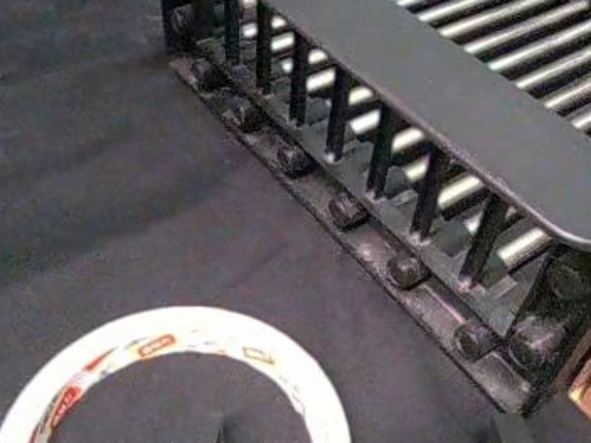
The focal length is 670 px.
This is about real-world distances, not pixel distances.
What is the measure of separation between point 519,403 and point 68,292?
14.4 cm

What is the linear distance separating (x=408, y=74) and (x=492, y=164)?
0.112 ft

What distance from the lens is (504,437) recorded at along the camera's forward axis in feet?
0.557

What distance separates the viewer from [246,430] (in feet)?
0.614

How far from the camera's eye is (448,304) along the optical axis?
0.709 ft

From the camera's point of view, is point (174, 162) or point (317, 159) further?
point (174, 162)

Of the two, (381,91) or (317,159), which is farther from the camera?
(317,159)

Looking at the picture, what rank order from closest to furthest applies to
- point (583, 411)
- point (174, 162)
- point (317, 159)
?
point (583, 411)
point (317, 159)
point (174, 162)

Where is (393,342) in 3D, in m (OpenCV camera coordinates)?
(0.031, 0.038, 0.208)

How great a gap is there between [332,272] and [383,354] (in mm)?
36

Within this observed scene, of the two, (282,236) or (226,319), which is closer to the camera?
(226,319)

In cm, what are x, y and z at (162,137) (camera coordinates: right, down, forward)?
(-5.3, -3.4, 27.2)

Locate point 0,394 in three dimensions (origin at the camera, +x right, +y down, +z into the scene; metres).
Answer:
(-0.083, 0.049, 0.191)

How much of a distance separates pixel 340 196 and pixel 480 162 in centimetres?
9.7

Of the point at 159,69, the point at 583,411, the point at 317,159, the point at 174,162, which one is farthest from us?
the point at 159,69

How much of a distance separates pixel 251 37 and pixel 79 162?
0.098 metres

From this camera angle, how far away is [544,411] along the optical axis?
0.193m

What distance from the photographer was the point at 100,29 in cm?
32.3

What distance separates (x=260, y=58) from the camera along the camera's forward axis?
0.821 feet

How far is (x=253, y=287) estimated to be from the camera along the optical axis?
0.725ft

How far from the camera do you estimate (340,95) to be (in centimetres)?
21.4

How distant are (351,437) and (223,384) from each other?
0.133ft

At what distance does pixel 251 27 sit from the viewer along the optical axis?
12.13 inches
